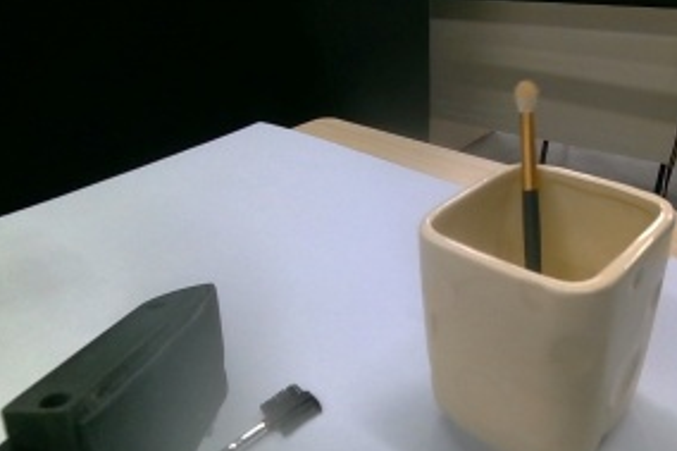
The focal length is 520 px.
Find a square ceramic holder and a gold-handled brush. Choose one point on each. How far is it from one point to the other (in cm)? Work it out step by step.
Square ceramic holder: pixel (539, 330), depth ≈ 18.1 cm
Gold-handled brush: pixel (530, 173), depth ≈ 24.0 cm
Offset across the image ≈ 6.7 cm
Depth offset = 24.0 - 18.1 = 5.9 cm
Total distance = sqrt(offset across the image^2 + depth offset^2) = sqrt(6.7^2 + 5.9^2) = 8.9 cm
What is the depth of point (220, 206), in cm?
48.0
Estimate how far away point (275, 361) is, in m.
0.31
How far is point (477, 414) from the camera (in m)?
0.23
